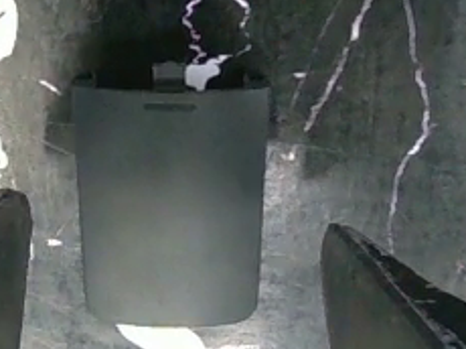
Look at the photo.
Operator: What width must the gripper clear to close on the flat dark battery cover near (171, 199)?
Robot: Something like 3.7 centimeters.
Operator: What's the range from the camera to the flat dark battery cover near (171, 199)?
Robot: The depth is 15.6 centimeters.
